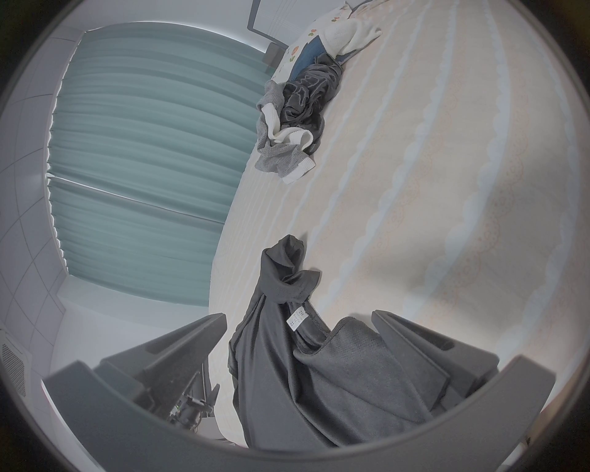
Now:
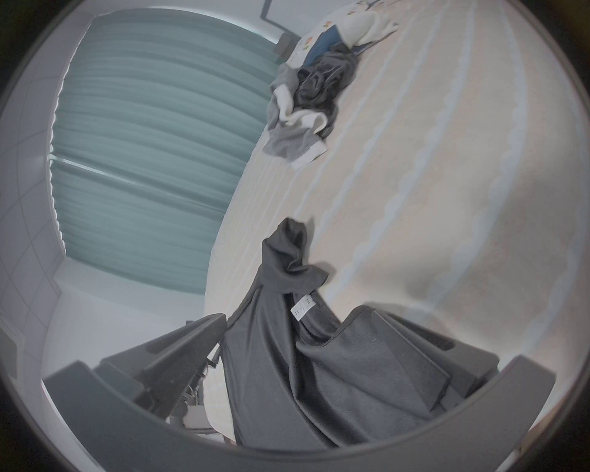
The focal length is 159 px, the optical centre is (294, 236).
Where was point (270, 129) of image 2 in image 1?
[260, 148]
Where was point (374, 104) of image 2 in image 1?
[356, 118]
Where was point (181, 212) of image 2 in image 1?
[181, 225]
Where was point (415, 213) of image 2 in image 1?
[393, 231]
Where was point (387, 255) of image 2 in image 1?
[369, 270]
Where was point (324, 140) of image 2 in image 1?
[311, 156]
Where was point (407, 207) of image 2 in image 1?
[386, 225]
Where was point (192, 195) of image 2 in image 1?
[191, 208]
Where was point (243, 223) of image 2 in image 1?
[242, 236]
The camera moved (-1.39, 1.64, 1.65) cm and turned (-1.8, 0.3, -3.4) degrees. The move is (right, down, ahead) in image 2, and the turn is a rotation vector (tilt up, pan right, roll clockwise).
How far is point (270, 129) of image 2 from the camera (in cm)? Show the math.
Same point in image 1: (260, 148)
Lens distortion: too large to triangulate
Depth ≈ 27.7 cm
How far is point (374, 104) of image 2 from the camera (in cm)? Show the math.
Same point in image 1: (356, 118)
Lens distortion: too large to triangulate
Depth ≈ 18.5 cm
